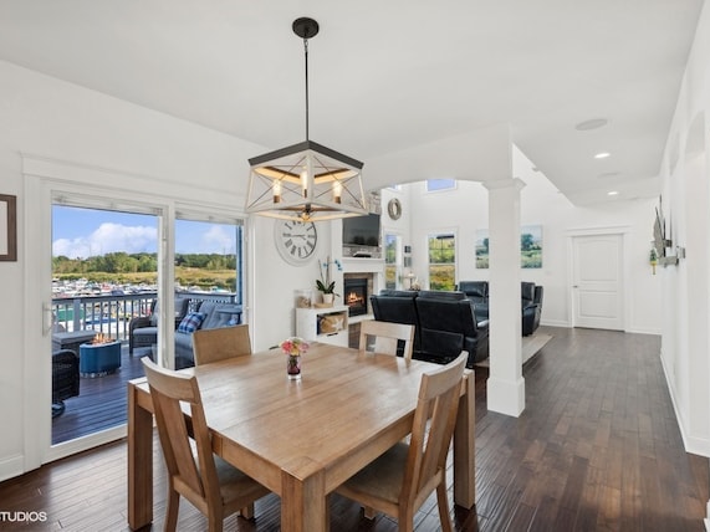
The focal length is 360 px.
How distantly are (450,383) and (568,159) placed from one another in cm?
414

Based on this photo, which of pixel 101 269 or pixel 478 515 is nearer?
pixel 478 515

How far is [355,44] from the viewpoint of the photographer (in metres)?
2.08

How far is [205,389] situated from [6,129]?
2187 mm

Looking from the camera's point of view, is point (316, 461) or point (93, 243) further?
point (93, 243)

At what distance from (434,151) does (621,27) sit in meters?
1.83

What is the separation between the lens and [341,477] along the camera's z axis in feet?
3.92

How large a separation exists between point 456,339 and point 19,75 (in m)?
4.75

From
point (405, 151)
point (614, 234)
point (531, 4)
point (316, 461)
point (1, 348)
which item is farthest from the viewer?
point (614, 234)

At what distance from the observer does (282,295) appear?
406 cm

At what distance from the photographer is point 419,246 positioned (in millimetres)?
9493

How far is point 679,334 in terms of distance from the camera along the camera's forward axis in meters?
3.27

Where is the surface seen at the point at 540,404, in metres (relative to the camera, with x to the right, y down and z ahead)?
(1.78, 1.34, 3.53)

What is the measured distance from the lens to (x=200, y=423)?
4.25 ft

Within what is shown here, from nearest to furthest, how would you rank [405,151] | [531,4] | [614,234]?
[531,4] → [405,151] → [614,234]

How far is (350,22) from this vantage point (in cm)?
190

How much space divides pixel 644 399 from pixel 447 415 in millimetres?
3315

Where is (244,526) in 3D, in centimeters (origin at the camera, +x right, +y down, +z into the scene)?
(-58, 135, 182)

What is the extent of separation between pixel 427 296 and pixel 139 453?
3.67 metres

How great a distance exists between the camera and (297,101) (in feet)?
9.17

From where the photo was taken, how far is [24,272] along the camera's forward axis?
2.28 metres

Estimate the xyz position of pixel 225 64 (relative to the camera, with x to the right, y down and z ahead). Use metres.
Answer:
(-0.83, -1.30, 2.25)

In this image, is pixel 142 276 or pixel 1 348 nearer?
pixel 1 348
